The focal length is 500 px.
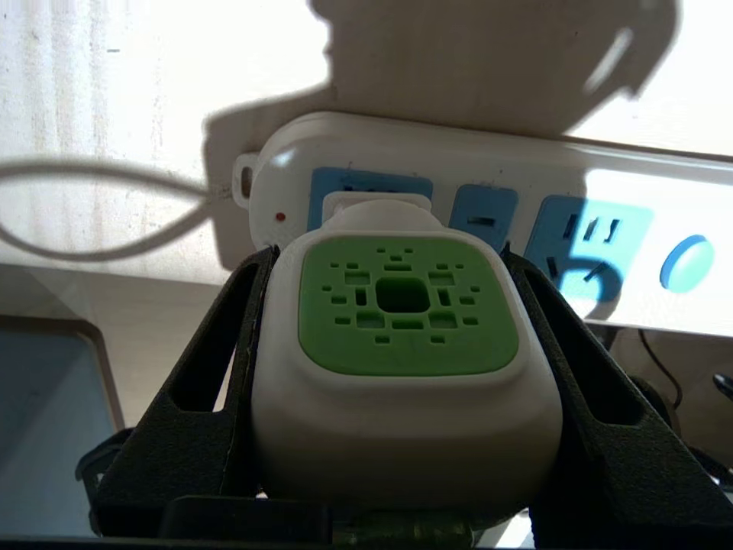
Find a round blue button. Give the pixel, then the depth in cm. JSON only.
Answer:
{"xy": [687, 263], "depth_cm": 16.1}

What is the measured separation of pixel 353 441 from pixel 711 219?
14.0cm

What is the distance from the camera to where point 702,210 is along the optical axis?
0.498ft

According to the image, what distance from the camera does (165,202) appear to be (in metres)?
0.175

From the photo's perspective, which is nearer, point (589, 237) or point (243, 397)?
point (243, 397)

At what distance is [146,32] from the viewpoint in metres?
0.143

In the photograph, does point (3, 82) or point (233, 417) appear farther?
point (3, 82)

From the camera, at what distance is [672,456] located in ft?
0.241

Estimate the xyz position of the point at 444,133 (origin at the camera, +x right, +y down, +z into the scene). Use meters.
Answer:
(0.024, -0.043, 0.153)

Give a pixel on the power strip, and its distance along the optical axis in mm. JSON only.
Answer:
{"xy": [544, 222], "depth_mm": 152}

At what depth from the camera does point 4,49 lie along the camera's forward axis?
0.476ft

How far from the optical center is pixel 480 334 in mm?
82

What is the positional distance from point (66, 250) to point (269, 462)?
0.155 meters

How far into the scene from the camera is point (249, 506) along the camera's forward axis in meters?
0.060

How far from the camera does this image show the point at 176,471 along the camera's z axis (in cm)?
6.8

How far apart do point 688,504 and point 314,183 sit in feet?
0.367

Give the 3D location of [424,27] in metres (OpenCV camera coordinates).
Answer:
(0.016, -0.071, 0.142)

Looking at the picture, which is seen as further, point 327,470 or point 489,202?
point 489,202

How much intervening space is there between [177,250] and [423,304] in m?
0.130
